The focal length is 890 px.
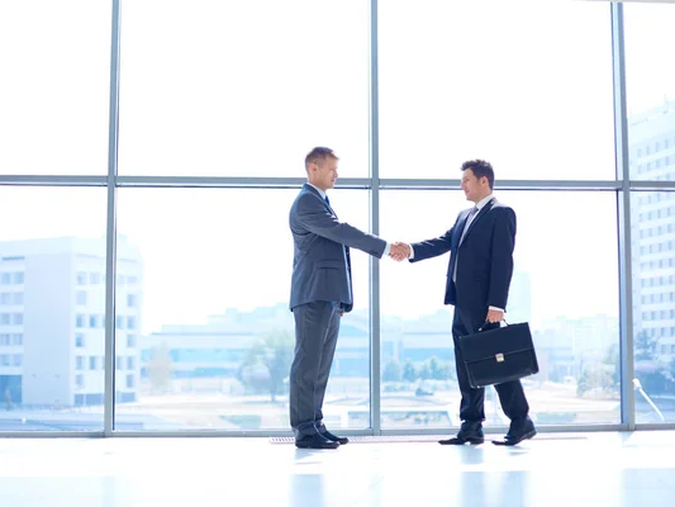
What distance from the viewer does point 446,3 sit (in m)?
5.14

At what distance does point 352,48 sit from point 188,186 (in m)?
1.21

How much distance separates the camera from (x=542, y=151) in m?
5.07

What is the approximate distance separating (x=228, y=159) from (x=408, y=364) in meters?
1.51

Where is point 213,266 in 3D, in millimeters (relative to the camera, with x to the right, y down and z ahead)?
(-692, 74, 4973)

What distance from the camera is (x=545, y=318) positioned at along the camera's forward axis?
5059 mm

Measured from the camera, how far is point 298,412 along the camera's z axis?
4.33 m

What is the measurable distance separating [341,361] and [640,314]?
1.72 meters

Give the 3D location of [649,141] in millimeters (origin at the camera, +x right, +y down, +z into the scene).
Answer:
(1790, -644, 5110)

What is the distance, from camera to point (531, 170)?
16.5 ft

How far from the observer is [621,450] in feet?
13.4

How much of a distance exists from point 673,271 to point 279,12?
2.70m

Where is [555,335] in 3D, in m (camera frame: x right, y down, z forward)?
(1.24, 0.46, 5.05)

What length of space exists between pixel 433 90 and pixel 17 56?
233 cm

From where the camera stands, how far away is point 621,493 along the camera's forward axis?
2.88 metres

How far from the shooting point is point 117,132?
16.0 feet

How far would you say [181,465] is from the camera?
3649 millimetres

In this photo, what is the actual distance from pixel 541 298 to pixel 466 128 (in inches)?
41.6
